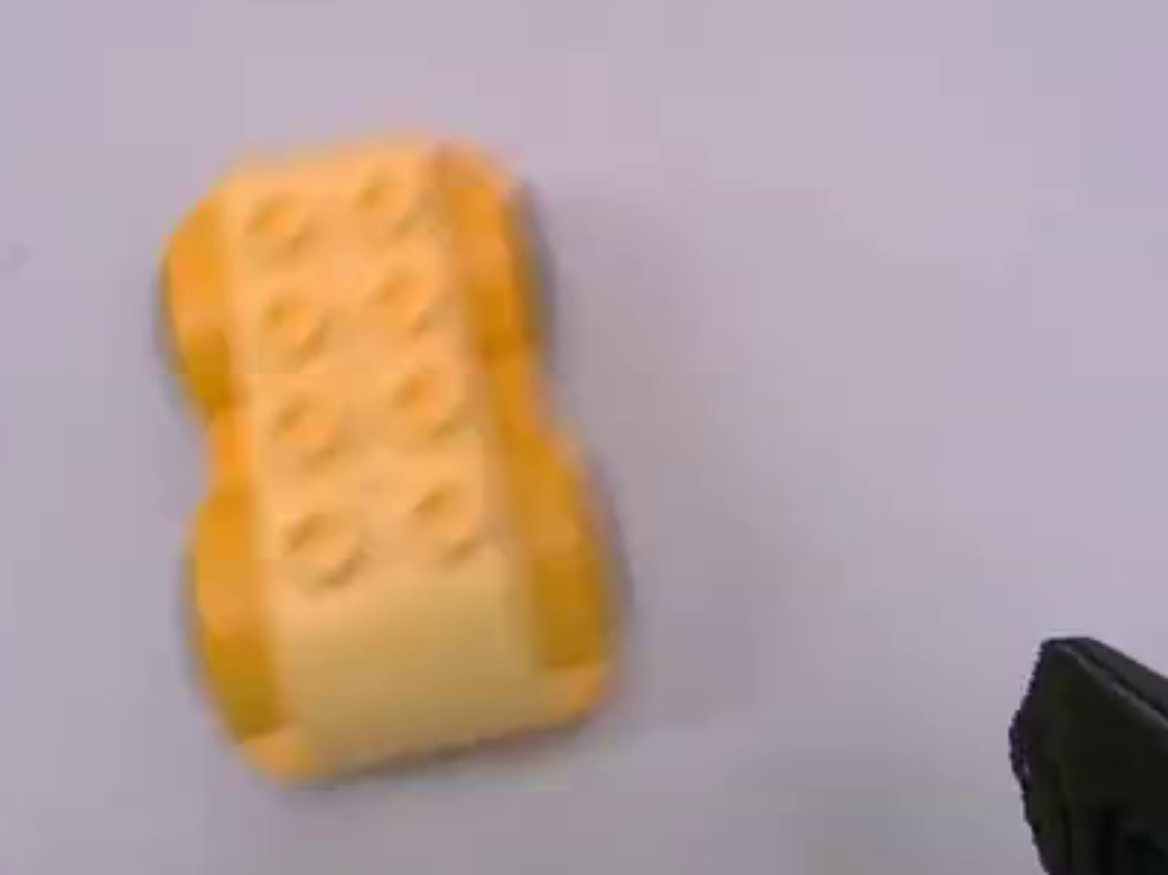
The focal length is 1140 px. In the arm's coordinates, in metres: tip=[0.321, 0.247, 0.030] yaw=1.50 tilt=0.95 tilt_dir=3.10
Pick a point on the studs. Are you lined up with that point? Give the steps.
Studs: at (427, 404)
Spot straight below the gripper: (514, 792)
Error right in the image ≈ -0.009 m
Error up in the image ≈ 0.041 m
Image right, in the arm's axes = (cos(yaw), sin(yaw)) = (cos(1.50), sin(1.50)) = (0.071, 0.997)
Image up, in the arm's axes = (-sin(yaw), cos(yaw)) = (-0.997, 0.071)
Move = error right × image right + error up × image up = -0.009 × (0.071, 0.997) + 0.041 × (-0.997, 0.071) = (-0.042, -0.006) m
New position = tip + move = (0.321, 0.247) + (-0.042, -0.006) = (0.279, 0.241) m
Length of the move = √((-0.042)² + (-0.006)²) = 0.042 m
Lined up (within 0.02 m)? 0.042 ≥ 0.02, so no
